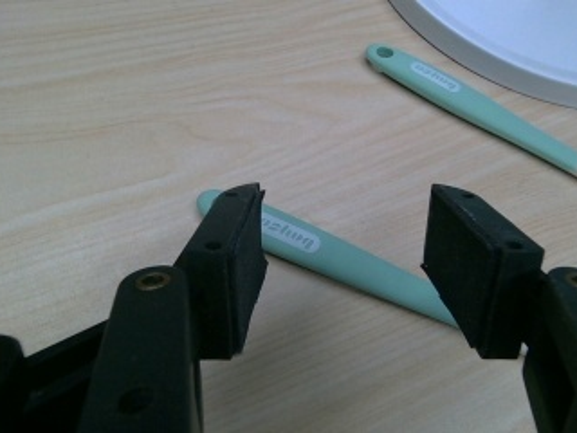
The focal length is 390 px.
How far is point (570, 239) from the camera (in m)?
0.154
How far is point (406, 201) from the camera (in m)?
0.153
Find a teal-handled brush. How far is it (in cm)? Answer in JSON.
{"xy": [294, 239], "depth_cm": 13.3}
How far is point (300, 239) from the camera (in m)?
0.133
